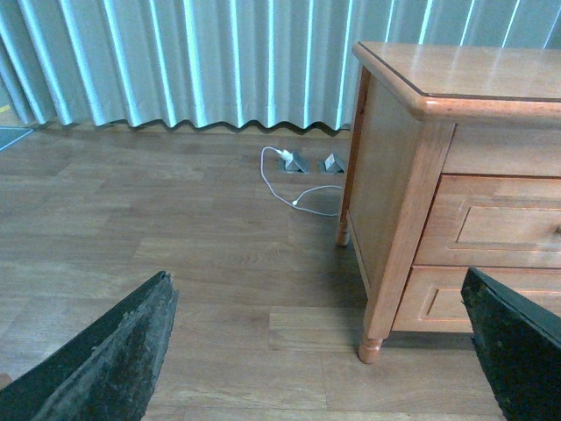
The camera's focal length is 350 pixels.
Prompt: distance camera the surface at 124,274
Tell me briefly.
Response: Roughly 0.9 m.

Prompt: Judging by depth only, is the surface at 451,32 nearer to the viewer than the surface at 430,114? (yes/no)
Response: No.

Prompt: Let me know whether the surface at 140,45 is farther from the camera than 0.85 m. (yes/no)
Response: Yes.

Prompt: For this image, determine the depth of the surface at 36,175. Tell me briefly.
Response: 1.3 m from the camera.

Prompt: Work out whether the surface at 201,170 or the surface at 542,344 is the more distant one. Tell me briefly.
Response: The surface at 201,170 is the farther one.

Prompt: How far are the surface at 36,175 and the surface at 542,344 from each other? Tell me briefly.
Response: Somewhere around 1.5 m.

